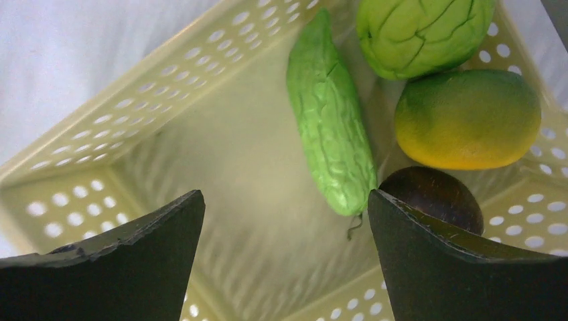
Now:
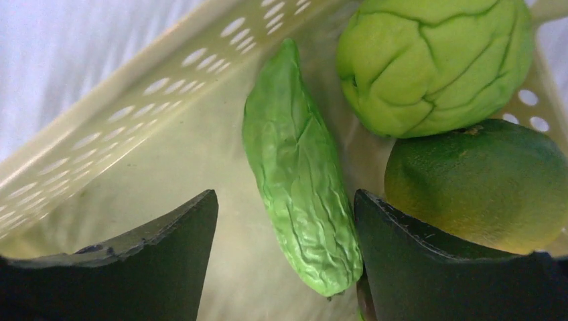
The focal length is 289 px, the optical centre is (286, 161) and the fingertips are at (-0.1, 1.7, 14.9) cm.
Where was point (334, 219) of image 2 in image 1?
[354, 141]
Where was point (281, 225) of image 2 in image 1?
[312, 146]
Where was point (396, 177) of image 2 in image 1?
[402, 109]
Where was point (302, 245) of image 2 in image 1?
[328, 161]
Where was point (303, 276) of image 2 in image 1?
[328, 192]
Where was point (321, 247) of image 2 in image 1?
[344, 163]
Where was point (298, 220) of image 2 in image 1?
[326, 138]
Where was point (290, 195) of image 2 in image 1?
[320, 117]
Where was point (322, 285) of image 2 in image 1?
[344, 200]
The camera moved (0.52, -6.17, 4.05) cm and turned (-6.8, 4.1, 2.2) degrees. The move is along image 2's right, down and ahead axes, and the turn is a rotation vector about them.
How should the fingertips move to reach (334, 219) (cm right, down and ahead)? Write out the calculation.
In image 1: (354, 141)
Lens distortion: small
With the camera's turn undone = (354, 141) rotated by (6.8, -4.1, -2.2) degrees = (332, 104)
Disparity in y = 104 - 219 = -115 px
Pixels from centre = 104 - 161 = -57 px
Depth = (focal length * move down - pixels from centre * move ahead) / disparity = (289 * (-6.17) - (-57) * 4.05) / (-115) = (-1783.13 - (-230.85)) / (-115) = -1552.28 / (-115) = 13.5 cm
Right of the camera = (x - centre x) * depth / focal length = (334 - 286) * 13.5 / 289 = 2.2 cm
Down from the camera = (y - centre y) * depth / focal length = (219 - 161) * 13.5 / 289 = 2.7 cm
Offset = (right, down, depth) - fingertips = (2.2, 2.7, 13.5) - (-0.1, 1.7, 14.9) = (2.3, 1.0, -1.4) cm
Would closing now pinch that exact spot? maybe
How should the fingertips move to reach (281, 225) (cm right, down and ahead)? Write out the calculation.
In image 1: (312, 146)
Lens distortion: small
With the camera's turn undone = (312, 146) rotated by (6.8, -4.1, -2.2) degrees = (290, 111)
Disparity in y = 111 - 225 = -114 px
Pixels from centre = 111 - 161 = -50 px
Depth = (focal length * move down - pixels from centre * move ahead) / disparity = (289 * (-6.17) - (-50) * 4.05) / (-114) = (-1783.13 - (-202.5)) / (-114) = -1580.63 / (-114) = 13.9 cm
Right of the camera = (x - centre x) * depth / focal length = (281 - 286) * 13.9 / 289 = -0.2 cm
Down from the camera = (y - centre y) * depth / focal length = (225 - 161) * 13.9 / 289 = 3.1 cm
Offset = (right, down, depth) - fingertips = (-0.2, 3.1, 13.9) - (-0.1, 1.7, 14.9) = (-0.1, 1.4, -1.0) cm
Would closing now pinch that exact spot? yes
